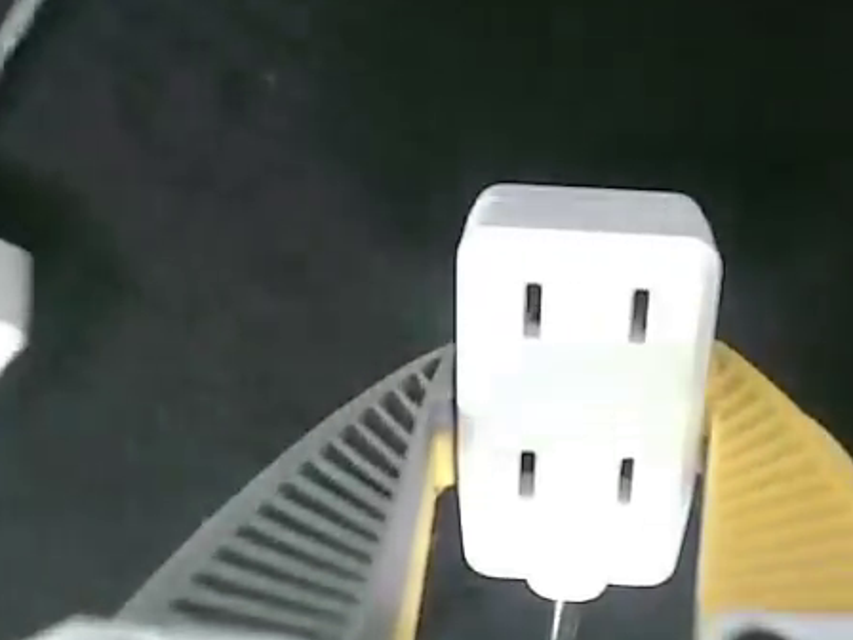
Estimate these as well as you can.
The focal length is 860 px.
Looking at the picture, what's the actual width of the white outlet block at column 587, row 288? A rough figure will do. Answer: 3 cm
